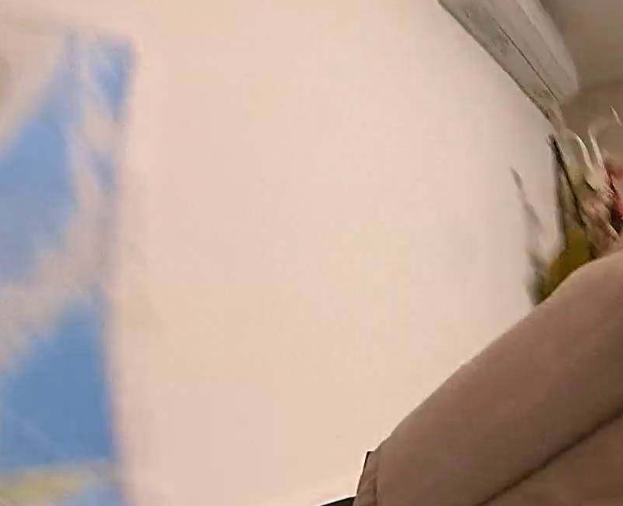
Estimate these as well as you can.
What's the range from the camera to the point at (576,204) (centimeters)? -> 139.2
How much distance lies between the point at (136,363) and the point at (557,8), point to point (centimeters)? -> 202.6
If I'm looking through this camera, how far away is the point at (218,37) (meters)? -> 0.557
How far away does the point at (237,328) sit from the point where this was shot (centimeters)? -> 44.9
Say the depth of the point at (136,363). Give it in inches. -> 14.6
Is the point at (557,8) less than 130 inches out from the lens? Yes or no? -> Yes.
